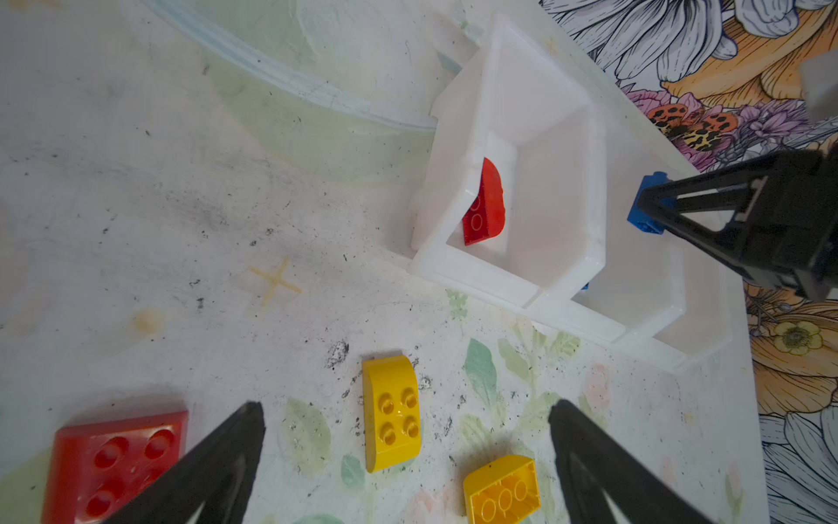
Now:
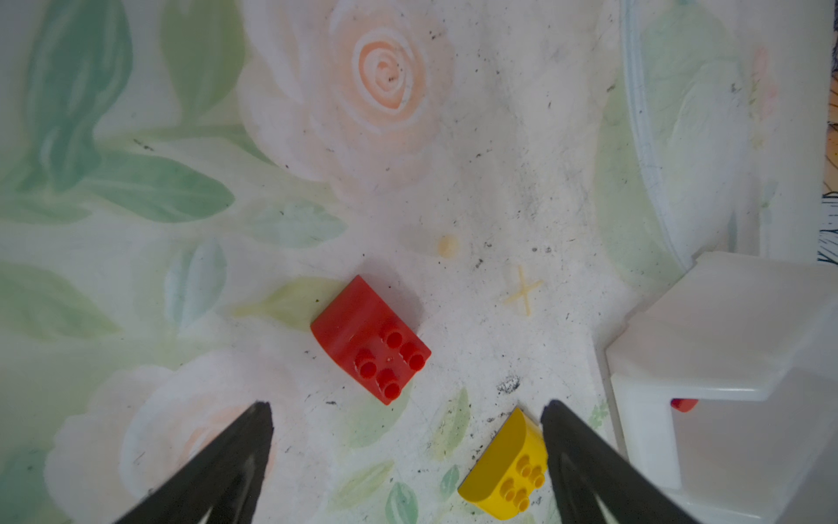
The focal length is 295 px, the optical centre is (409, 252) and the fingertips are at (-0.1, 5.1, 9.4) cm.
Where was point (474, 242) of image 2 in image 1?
[176, 293]
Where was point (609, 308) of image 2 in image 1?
[384, 215]
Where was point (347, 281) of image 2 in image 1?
[52, 444]
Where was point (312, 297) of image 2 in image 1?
[24, 490]
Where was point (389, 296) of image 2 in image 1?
[120, 411]
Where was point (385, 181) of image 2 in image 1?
[11, 337]
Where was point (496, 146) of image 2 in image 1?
[119, 209]
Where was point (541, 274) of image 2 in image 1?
[282, 253]
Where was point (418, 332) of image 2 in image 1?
[188, 406]
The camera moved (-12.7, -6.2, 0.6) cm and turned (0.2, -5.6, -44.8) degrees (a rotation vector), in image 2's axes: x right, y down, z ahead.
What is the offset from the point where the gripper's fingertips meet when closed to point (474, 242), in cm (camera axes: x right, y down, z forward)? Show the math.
Same point in image 1: (176, 293)
Lens distortion: small
Corrected for the turn = (176, 293) rotated by (-0.2, 5.6, 44.8) degrees = (252, 137)
Parallax in x = 252 − 474 = -222 px
Pixels from centre = 252 − 409 = -157 px
Depth = (focal length × move right − pixels from centre × move ahead) / parallax = (295 × (-12.7) − (-157) × 0.6) / (-222) = (-3746.5 − (-94.2)) / (-222) = -3652.3 / (-222) = 16.5 cm
Right of the camera = (x − centre x) × depth / focal length = (474 − 409) × 16.5 / 295 = 3.6 cm
Down from the camera = (y − centre y) × depth / focal length = (242 − 252) × 16.5 / 295 = -0.6 cm
Offset = (right, down, depth) − fingertips = (3.6, -0.6, 16.5) − (-0.1, 5.1, 9.4) = (3.7, -5.7, 7.1) cm
Between the fingers? no
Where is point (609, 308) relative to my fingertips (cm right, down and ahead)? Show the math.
Same point in image 1: (384, 215)
Lens distortion: small
Corrected for the turn = (384, 215) rotated by (-0.2, 5.6, 44.8) degrees = (443, 220)
Parallax in x = 443 − 609 = -166 px
Pixels from centre = 443 − 409 = 34 px
Depth = (focal length × move right − pixels from centre × move ahead) / parallax = (295 × (-12.7) − 34 × 0.6) / (-166) = (-3746.5 − 20.4) / (-166) = -3766.9 / (-166) = 22.7 cm
Right of the camera ≈ 15.5 cm
Down from the camera ≈ 4.1 cm
Offset = (right, down, depth) − fingertips = (15.5, 4.1, 22.7) − (-0.1, 5.1, 9.4) = (15.6, -1.0, 13.3) cm
Between the fingers? no
